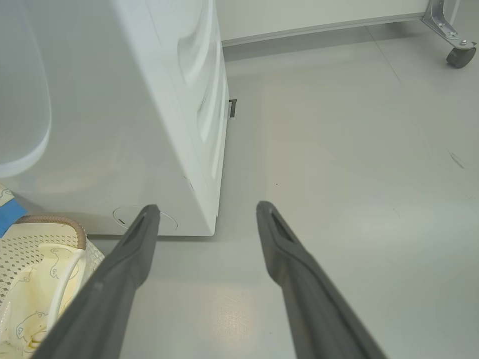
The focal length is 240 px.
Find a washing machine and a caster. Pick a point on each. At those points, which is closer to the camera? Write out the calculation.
Washing machine: pixel (86, 111), depth ≈ 22.4 cm
Caster: pixel (458, 58), depth ≈ 55.5 cm
Compare the depths: 22.4 < 55.5
Closer: washing machine
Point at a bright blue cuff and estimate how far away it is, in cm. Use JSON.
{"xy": [10, 212], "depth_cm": 34.8}
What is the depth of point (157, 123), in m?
0.23
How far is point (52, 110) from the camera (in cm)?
22.8
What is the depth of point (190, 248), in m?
0.44
